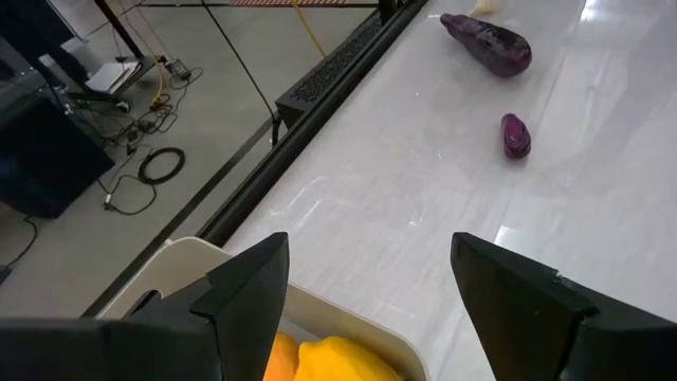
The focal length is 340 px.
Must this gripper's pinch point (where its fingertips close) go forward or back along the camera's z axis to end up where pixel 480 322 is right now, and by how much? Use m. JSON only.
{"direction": "back", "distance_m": 0.019}

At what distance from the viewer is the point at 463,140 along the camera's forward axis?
1.141ft

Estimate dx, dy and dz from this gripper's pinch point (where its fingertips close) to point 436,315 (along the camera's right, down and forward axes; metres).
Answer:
(0.058, 0.068, 0.136)

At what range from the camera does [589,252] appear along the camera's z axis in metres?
0.247

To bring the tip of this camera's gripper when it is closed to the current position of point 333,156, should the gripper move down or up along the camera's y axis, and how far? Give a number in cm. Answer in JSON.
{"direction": "up", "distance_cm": 6.1}

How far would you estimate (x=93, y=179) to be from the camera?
2.044 metres

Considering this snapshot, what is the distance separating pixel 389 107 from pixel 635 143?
9.32 inches

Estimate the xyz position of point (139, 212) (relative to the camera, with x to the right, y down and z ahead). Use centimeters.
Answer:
(-105.4, 9.4, 177.5)

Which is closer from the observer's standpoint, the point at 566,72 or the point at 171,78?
the point at 566,72

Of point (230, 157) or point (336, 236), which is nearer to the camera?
point (336, 236)

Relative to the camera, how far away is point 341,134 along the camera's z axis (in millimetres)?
401

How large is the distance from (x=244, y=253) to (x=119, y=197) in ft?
7.163

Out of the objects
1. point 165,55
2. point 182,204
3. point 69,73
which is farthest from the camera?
point 165,55

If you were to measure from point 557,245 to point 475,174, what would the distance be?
0.092 metres

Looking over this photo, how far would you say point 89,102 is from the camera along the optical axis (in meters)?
2.489

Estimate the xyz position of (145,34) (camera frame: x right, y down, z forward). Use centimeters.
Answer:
(-187.5, -152.8, 324.9)

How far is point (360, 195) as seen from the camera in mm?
336

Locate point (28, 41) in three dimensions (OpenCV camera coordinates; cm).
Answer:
(-184.7, -89.8, 200.6)

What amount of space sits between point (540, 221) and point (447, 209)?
0.235 ft

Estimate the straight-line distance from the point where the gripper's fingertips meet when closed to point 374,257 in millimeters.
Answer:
183

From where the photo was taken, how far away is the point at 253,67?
249.1 cm

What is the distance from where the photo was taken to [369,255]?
291 mm

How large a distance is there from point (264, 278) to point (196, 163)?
200.8cm

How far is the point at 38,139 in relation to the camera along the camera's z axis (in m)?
1.776

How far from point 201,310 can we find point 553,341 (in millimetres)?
65

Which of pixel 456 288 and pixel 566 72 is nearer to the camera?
pixel 456 288

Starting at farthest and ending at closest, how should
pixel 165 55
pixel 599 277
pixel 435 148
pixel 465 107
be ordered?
pixel 165 55, pixel 465 107, pixel 435 148, pixel 599 277
